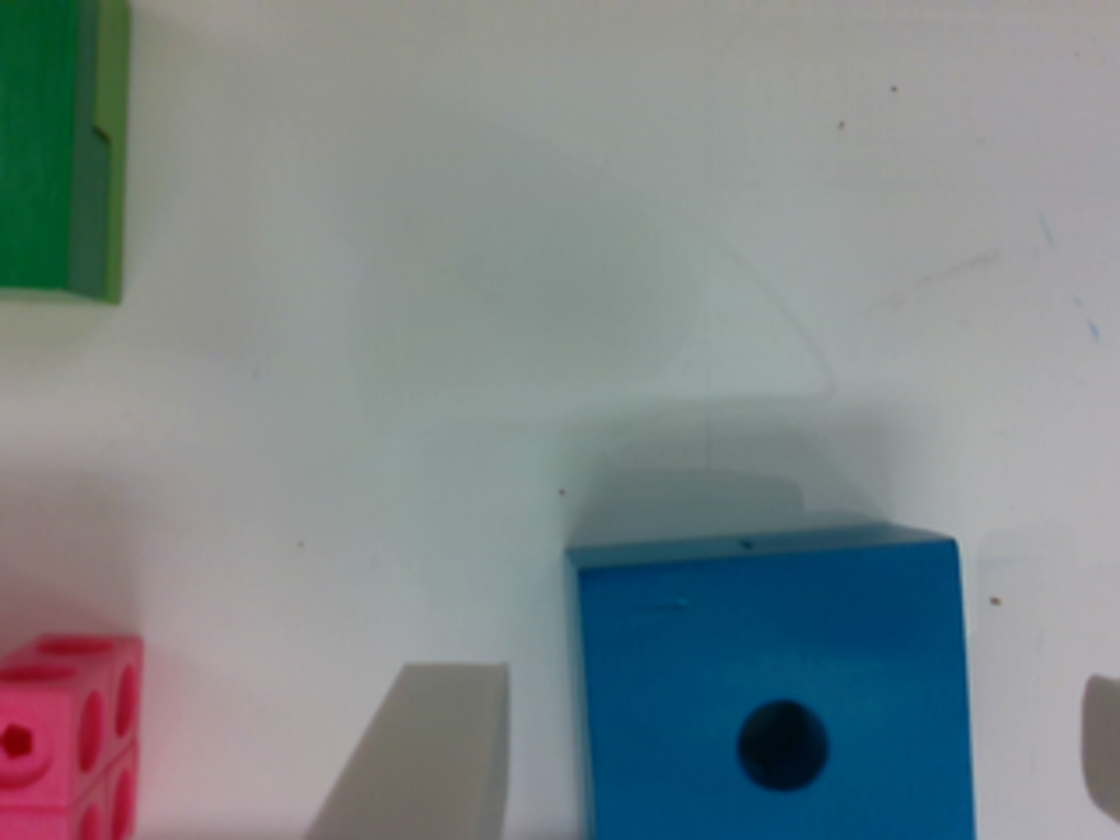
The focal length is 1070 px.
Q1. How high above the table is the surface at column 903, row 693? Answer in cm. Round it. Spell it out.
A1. Three centimetres.

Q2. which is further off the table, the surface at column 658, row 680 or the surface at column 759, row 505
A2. The surface at column 658, row 680.

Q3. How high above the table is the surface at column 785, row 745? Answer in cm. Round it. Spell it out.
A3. Two centimetres.

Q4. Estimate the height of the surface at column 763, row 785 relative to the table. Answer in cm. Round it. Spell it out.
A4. Three centimetres.

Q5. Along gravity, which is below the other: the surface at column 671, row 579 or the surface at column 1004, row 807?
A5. The surface at column 1004, row 807.

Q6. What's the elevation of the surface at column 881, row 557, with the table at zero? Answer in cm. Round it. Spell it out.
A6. Three centimetres.

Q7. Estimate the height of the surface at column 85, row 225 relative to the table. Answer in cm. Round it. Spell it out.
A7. Two centimetres.

